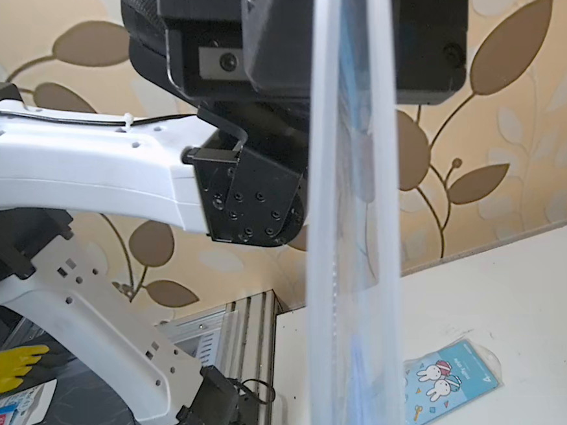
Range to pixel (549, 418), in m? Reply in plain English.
Depth: 0.437 m.
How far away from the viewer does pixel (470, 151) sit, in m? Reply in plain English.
About 0.686 m from the camera.
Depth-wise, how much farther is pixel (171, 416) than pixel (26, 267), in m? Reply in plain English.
Pixel (171, 416) is farther by 0.071 m.
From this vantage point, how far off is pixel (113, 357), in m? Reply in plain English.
It's 0.416 m away.
